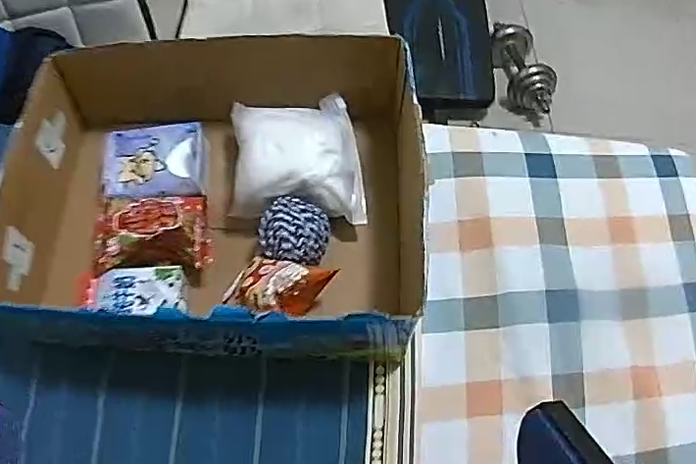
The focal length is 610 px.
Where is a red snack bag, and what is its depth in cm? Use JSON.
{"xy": [267, 285], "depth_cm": 44.7}
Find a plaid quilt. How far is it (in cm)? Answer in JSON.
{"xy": [576, 281], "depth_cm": 47.6}
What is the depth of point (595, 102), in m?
1.462
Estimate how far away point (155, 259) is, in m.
0.507
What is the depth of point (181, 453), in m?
0.454
